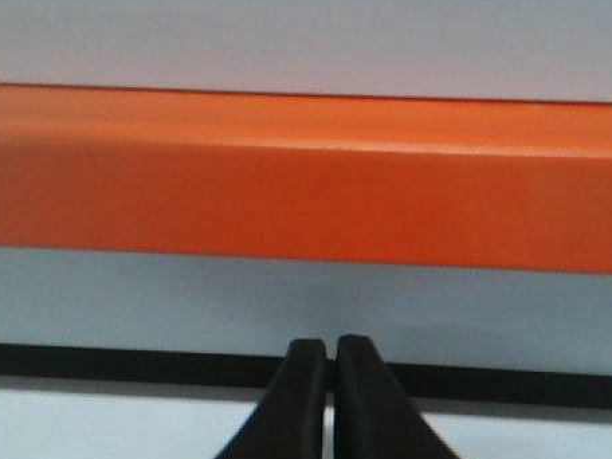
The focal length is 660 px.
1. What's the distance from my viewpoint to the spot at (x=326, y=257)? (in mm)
approximately 107 millimeters
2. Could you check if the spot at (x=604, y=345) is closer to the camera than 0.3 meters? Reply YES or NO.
YES
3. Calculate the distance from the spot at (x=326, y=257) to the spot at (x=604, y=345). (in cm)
approximately 7.0 centimeters
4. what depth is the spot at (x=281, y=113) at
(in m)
approximately 0.110 meters
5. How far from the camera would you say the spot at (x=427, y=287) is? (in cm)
approximately 13.4 centimeters
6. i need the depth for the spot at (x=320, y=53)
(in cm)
approximately 10.7 centimeters
